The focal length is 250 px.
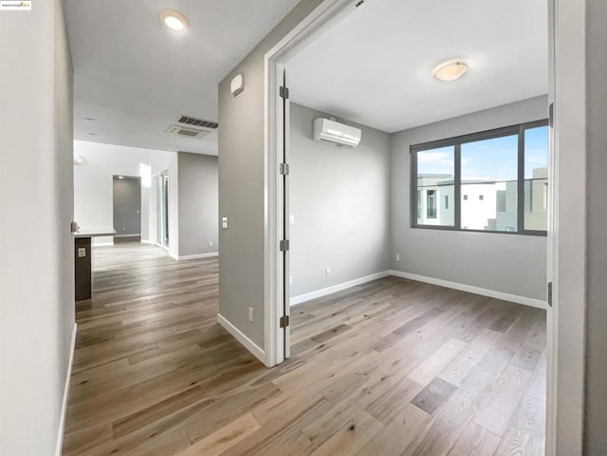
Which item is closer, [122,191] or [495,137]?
[495,137]

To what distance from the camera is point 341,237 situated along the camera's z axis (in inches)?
160

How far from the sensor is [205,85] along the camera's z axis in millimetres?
2830

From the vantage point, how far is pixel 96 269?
5340 millimetres

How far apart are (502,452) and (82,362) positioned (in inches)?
117

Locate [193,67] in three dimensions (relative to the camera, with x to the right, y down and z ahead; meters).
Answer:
(-1.08, -1.58, 2.49)

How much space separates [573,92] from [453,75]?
2.34m

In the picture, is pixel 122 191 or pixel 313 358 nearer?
pixel 313 358

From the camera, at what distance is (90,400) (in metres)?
1.67

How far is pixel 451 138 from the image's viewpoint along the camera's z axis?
13.3 feet

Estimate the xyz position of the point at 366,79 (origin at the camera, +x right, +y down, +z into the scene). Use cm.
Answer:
(70, -164, 279)

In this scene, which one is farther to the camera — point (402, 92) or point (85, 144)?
point (85, 144)

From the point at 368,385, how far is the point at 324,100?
319 centimetres

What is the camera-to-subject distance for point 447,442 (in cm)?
139

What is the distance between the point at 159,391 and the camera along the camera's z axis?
175cm

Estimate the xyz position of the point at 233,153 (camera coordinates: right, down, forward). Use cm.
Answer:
(-68, -73, 248)

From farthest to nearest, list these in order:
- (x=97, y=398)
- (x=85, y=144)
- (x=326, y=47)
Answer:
(x=85, y=144) → (x=326, y=47) → (x=97, y=398)

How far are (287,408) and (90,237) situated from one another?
3.67 metres

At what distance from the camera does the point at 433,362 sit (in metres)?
2.12

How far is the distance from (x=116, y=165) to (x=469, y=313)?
1068cm

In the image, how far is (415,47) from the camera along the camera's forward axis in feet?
7.29

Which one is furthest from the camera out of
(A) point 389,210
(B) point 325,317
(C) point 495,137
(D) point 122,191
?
(D) point 122,191

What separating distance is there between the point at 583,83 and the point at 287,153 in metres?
1.69
